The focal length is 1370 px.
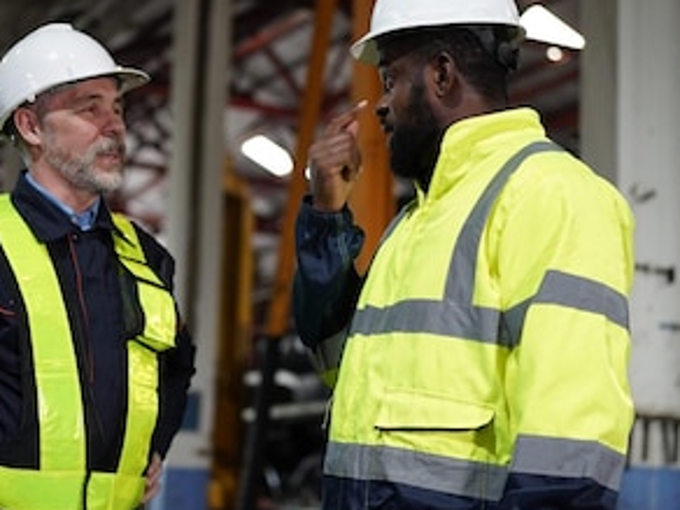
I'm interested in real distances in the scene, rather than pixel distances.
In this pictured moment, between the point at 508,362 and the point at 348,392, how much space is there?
30cm

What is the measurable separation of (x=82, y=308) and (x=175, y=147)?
21.8 feet

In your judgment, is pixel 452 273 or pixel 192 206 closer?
pixel 452 273

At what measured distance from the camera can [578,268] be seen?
1.96m

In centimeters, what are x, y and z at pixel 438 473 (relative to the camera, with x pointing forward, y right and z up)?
(202, 14, -32)

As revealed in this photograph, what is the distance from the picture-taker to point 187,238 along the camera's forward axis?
8885 mm

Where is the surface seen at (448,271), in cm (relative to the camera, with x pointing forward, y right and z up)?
(208, 16, -2)

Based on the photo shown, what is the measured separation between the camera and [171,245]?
9.05 m

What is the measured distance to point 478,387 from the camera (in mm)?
2023

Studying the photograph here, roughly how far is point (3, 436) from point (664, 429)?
3.32 metres

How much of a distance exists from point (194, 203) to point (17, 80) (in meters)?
6.25

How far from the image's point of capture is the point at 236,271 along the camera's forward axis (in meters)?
9.84

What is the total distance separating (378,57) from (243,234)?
7.58 meters

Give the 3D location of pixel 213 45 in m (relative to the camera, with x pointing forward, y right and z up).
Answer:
(9.03, -0.84, 1.38)

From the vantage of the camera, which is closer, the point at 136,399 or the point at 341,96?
the point at 136,399

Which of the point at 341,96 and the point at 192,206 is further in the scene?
the point at 341,96

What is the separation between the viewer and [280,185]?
23740mm

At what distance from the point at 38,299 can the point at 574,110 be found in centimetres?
1557

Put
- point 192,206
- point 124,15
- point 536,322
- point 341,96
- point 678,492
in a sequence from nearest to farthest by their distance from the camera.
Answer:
point 536,322, point 678,492, point 192,206, point 124,15, point 341,96

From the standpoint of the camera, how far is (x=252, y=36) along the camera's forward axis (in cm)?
1655

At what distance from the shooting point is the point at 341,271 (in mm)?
2550

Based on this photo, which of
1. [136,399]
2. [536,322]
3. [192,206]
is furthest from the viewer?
[192,206]

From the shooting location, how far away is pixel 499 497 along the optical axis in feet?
6.61
